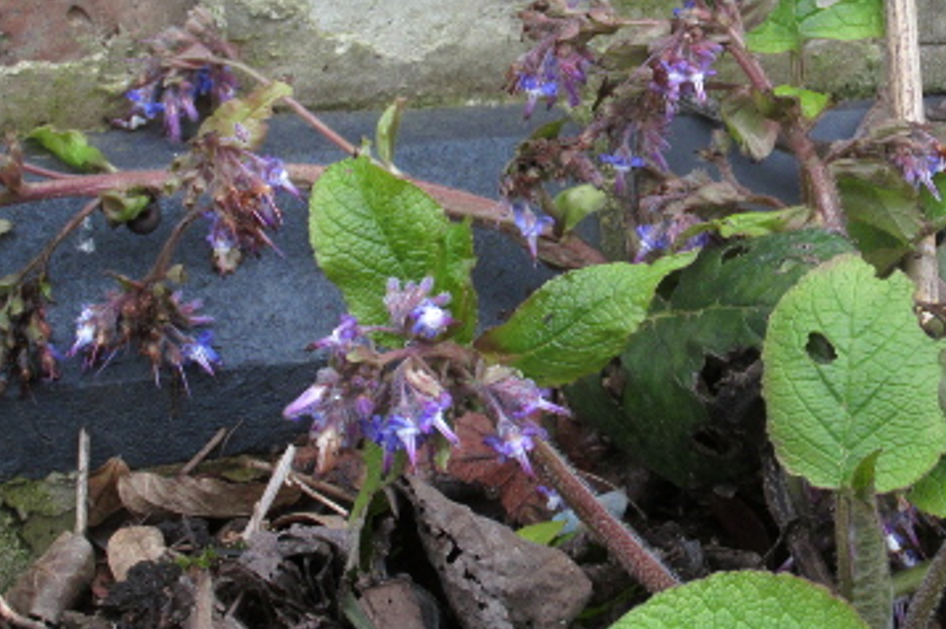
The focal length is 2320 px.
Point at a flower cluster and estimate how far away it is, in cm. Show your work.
Pixel: (413, 384)
Opposite edges: (315, 373), (564, 410)
Size in pixels = sqrt((564 - 315)^2 + (410 - 373)^2) = 252 px
Actual size: about 10.0 cm
Depth = focal length * actual size / size in pixels = 2320 * 10.0 / 252 = 92.1 cm
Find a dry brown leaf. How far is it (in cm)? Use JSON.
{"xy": [498, 577], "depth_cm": 99.6}
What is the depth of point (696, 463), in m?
1.087
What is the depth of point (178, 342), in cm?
119.4
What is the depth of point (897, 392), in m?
0.948
